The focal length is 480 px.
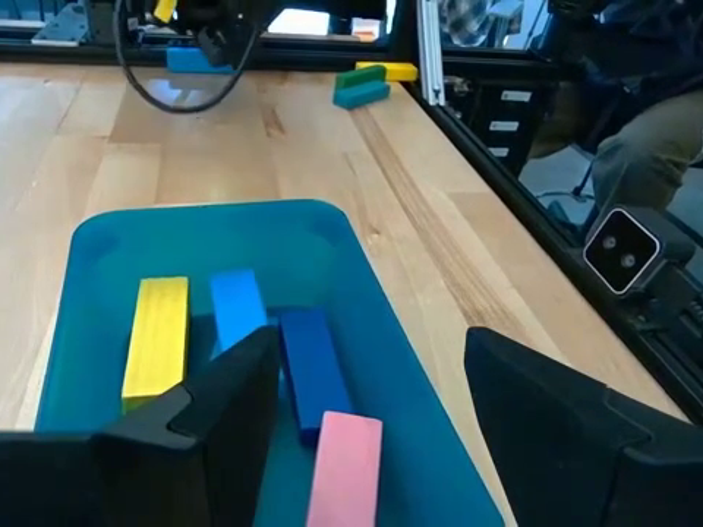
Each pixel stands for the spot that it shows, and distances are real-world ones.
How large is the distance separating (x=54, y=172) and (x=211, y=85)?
22.7 centimetres

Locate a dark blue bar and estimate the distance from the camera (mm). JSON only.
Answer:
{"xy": [309, 363], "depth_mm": 229}

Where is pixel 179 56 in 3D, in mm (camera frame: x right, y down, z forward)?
(-200, -241, 537)

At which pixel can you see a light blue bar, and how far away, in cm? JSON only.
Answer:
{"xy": [236, 309], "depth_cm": 21.7}

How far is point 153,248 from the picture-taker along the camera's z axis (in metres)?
0.229

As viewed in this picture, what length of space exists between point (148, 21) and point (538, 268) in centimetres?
52.8

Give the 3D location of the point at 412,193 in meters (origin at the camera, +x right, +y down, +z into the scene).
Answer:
(0.050, -0.058, 0.401)

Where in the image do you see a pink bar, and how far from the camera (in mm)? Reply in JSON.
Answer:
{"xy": [343, 467], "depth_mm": 180}

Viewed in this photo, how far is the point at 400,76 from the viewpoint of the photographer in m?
0.599

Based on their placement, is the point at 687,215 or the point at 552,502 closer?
the point at 552,502

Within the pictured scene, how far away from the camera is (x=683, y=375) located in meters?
0.273

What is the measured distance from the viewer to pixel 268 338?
0.095 meters

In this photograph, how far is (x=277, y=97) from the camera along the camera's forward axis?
0.526m

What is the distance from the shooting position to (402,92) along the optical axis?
1.919 feet

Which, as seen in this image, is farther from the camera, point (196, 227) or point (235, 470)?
point (196, 227)

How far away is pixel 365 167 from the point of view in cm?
42.7

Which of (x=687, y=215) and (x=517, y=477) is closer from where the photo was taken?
(x=517, y=477)

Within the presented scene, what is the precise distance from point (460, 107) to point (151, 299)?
0.581 m

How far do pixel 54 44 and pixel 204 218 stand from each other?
447 mm

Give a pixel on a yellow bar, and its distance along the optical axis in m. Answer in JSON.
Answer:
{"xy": [155, 337], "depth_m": 0.195}

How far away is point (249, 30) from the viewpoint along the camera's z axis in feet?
1.497
